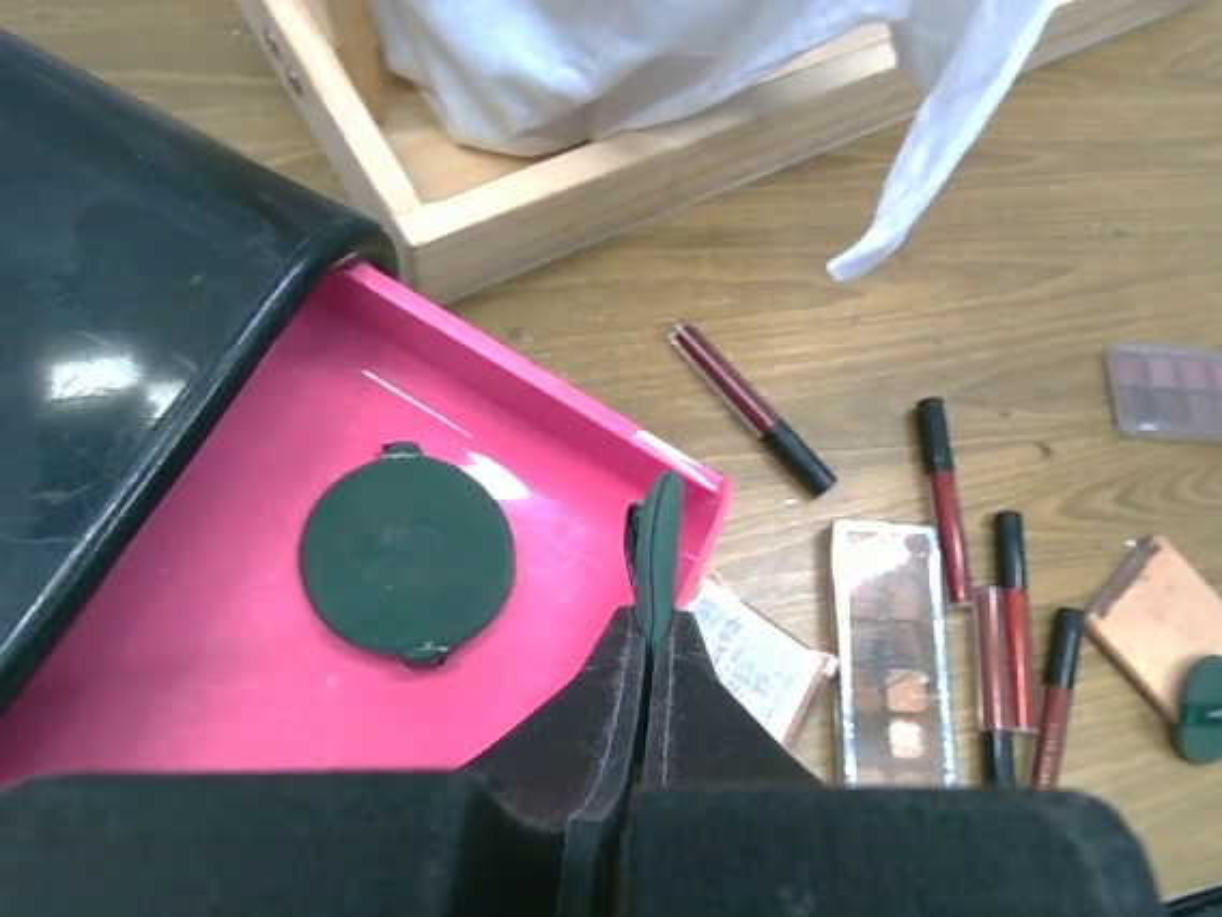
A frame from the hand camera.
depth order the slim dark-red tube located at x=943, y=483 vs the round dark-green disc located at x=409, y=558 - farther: slim dark-red tube
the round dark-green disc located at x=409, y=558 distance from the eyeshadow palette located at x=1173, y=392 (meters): 0.42
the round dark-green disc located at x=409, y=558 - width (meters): 0.05
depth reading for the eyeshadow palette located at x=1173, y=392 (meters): 0.45
